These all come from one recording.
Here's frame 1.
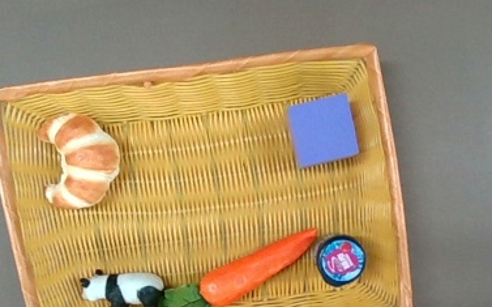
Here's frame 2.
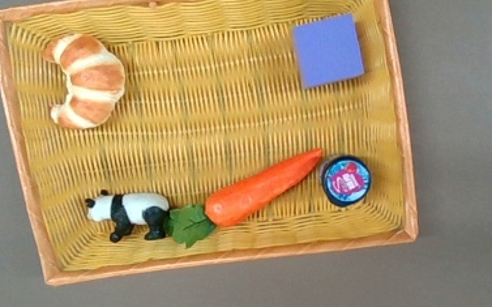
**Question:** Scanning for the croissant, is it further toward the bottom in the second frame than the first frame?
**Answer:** no

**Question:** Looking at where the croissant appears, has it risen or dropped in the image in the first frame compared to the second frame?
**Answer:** dropped

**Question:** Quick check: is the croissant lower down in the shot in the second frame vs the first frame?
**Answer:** no

